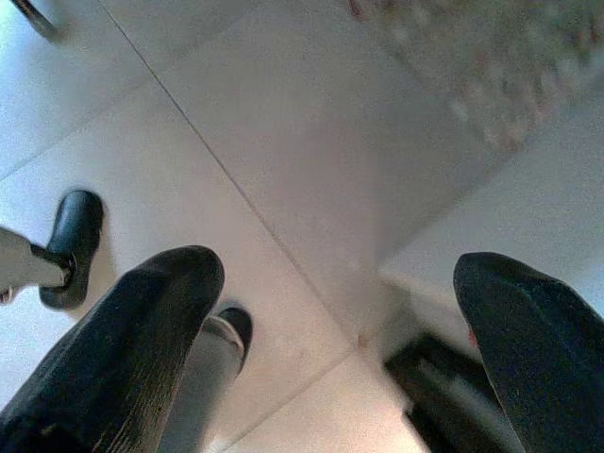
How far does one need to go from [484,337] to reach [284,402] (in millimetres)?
615

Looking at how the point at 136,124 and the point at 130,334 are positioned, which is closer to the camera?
the point at 130,334

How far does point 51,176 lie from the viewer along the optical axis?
2.111 feet

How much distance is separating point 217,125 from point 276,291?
297 mm

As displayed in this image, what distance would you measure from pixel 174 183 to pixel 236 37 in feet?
0.89

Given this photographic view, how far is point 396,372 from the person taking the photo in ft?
1.96

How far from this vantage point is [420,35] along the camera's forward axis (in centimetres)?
66.1

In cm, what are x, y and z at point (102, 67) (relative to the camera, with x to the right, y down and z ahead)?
(-34.2, -26.5, 64.8)

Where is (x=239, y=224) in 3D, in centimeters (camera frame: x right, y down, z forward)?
(-10.6, 0.2, 64.1)

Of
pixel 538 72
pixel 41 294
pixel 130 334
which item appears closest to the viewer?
pixel 130 334

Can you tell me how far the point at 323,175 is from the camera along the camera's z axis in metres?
0.65

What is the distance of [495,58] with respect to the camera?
661 mm

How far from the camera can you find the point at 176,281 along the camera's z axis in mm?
76

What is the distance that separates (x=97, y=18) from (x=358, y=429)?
82.3 cm

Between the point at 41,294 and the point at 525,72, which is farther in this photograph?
the point at 525,72

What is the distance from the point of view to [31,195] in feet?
2.11

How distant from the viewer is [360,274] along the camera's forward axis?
641 millimetres

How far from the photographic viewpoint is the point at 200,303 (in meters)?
0.09

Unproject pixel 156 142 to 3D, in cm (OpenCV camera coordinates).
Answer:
(-24.8, -13.5, 64.5)

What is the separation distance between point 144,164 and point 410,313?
0.51 metres

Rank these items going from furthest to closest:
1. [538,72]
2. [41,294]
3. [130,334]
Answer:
[538,72]
[41,294]
[130,334]
